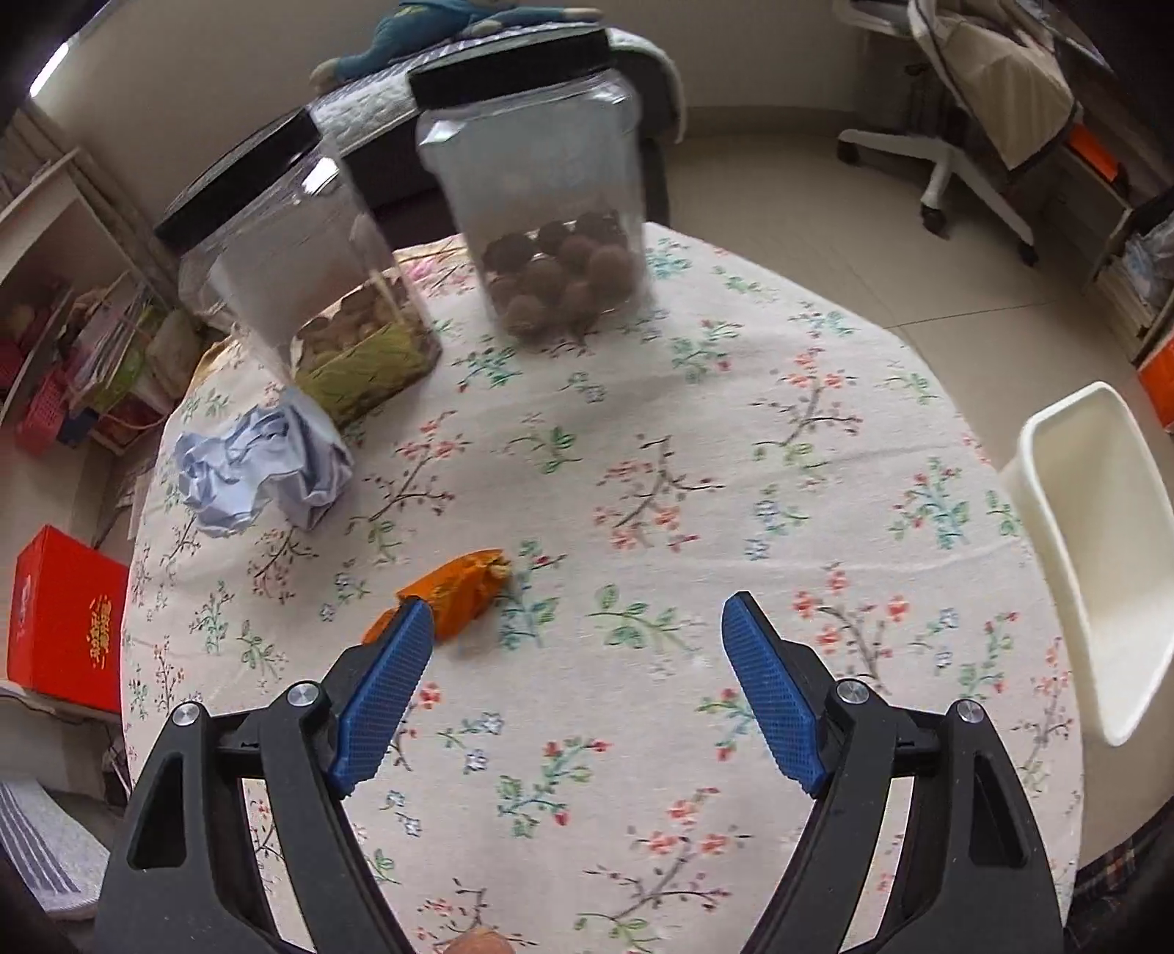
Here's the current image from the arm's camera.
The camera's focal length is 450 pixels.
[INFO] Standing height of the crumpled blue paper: 7 cm
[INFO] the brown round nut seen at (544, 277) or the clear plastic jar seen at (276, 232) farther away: the brown round nut
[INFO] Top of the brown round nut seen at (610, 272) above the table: 4 cm
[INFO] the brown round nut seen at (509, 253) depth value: 20 cm
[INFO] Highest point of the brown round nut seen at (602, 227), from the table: 6 cm
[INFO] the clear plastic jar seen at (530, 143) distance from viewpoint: 14 cm
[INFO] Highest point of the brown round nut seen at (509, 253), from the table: 6 cm
